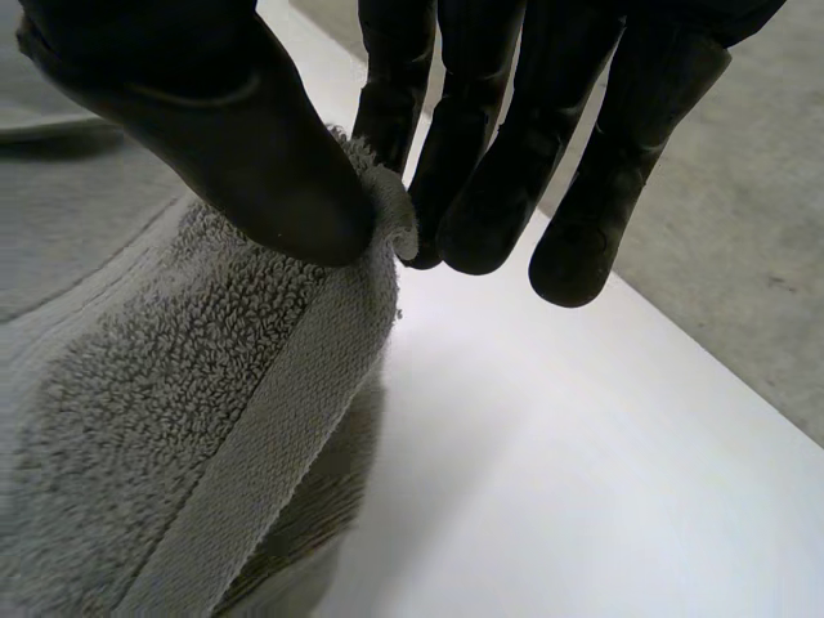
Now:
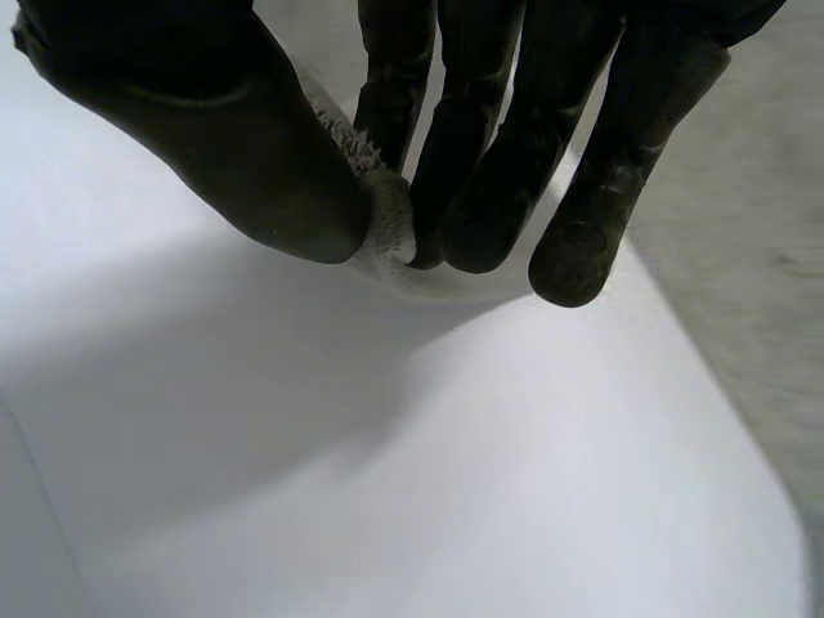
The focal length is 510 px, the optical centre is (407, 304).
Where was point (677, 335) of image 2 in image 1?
[707, 362]
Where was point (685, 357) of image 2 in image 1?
[719, 380]
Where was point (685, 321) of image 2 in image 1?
[710, 347]
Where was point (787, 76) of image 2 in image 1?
[726, 140]
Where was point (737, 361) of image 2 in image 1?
[766, 371]
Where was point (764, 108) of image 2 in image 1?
[716, 167]
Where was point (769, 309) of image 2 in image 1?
[778, 322]
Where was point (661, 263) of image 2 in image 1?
[674, 304]
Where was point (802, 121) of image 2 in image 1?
[750, 170]
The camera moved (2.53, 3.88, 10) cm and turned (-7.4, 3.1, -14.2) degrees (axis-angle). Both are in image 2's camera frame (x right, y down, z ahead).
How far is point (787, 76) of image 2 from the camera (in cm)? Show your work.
Same point in image 1: (726, 140)
Lens distortion: small
Without the rotation = (726, 140) rotated by (7.4, -3.1, 14.2) degrees = (739, 154)
Disparity in y = 154 − 76 = 78 px
Pixels from centre = 154 − 304 = -150 px
Depth = (focal length × move down − pixels from centre × move ahead) ÷ disparity = (510 × 3.88 − (-150) × 10) ÷ 78 = (1978.8 − (-1500)) ÷ 78 = 3478.8 ÷ 78 = 44.6 cm
